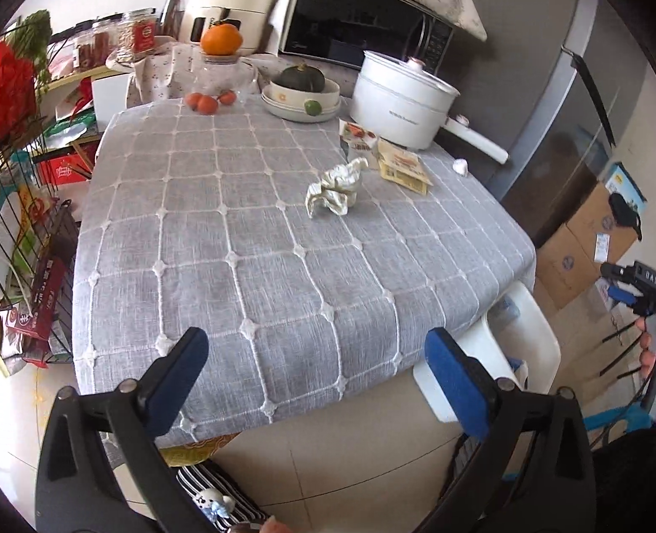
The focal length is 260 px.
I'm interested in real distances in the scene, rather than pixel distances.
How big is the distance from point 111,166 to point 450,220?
53.3 centimetres

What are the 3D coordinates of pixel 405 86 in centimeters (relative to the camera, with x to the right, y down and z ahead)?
(15.4, -34.3, 39.4)

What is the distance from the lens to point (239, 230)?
0.832ft

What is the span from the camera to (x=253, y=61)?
0.475 m

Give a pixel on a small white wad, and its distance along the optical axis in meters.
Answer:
(460, 165), 0.519 meters

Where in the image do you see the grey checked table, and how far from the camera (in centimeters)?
(242, 253), 23.8 centimeters

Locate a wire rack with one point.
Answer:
(24, 228)

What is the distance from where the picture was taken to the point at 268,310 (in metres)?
0.210

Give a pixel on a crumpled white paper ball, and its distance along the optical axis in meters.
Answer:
(337, 187), 0.292 meters

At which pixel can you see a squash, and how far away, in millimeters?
[301,78], 408 millimeters

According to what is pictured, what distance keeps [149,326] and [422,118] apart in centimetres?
56.0

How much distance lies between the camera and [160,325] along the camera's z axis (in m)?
0.167

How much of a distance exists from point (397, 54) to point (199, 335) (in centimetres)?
76.9

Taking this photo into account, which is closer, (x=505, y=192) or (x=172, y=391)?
(x=172, y=391)

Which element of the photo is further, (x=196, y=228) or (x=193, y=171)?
(x=193, y=171)

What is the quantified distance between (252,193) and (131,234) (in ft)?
0.501

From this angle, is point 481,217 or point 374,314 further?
point 481,217

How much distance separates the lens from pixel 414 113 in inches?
17.08

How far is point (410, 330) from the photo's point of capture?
0.256m

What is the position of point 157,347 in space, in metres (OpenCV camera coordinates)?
(-0.126, 0.062, 0.156)

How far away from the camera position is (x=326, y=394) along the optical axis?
215 millimetres

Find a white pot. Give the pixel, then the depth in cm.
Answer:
(401, 106), 42.9 cm

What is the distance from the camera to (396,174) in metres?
0.409
